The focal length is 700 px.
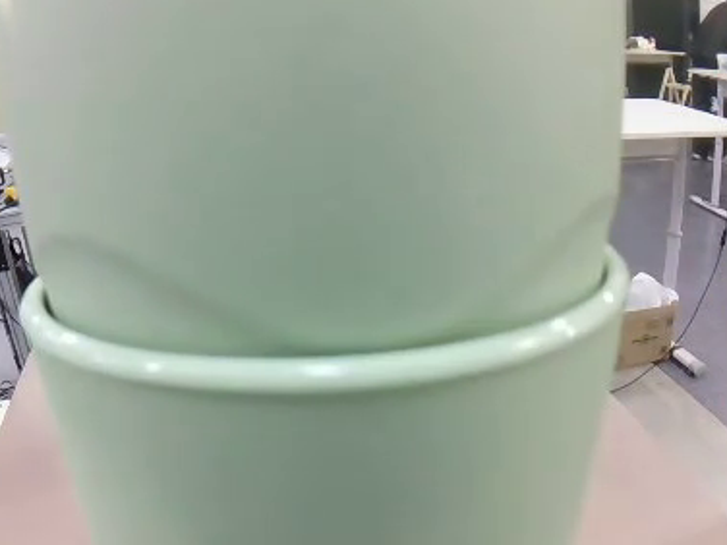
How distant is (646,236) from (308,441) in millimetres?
3620

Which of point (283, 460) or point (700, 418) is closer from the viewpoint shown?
point (283, 460)

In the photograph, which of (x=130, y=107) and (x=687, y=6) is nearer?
(x=130, y=107)

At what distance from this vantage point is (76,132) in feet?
0.196

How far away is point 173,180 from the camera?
0.059 metres

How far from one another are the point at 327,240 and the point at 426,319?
0.47 inches

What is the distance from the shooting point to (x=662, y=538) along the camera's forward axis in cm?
45.2

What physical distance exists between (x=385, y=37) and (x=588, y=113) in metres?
0.023

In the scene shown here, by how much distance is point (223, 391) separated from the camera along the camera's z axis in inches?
2.42

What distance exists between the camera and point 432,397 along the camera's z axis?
0.063 metres

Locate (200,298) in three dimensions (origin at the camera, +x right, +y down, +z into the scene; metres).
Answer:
(-0.015, 0.002, 0.062)

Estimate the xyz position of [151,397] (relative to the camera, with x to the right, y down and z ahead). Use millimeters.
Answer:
(-20, 12, 63)

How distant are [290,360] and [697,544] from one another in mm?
490

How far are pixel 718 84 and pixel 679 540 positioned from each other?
418.7 cm

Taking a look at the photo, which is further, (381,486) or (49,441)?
(49,441)

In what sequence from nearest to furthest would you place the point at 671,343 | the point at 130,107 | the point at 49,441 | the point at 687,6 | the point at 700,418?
the point at 130,107 → the point at 49,441 → the point at 700,418 → the point at 671,343 → the point at 687,6

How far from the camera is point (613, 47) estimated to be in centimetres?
6.6

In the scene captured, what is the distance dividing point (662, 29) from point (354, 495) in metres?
6.869

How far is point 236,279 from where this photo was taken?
6.1 centimetres

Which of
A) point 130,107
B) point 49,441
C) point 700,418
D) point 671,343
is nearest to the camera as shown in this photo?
point 130,107

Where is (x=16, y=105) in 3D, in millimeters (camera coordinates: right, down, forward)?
(-35, -18, 63)

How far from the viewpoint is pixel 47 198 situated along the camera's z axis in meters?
0.065

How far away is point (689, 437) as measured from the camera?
198.6 centimetres
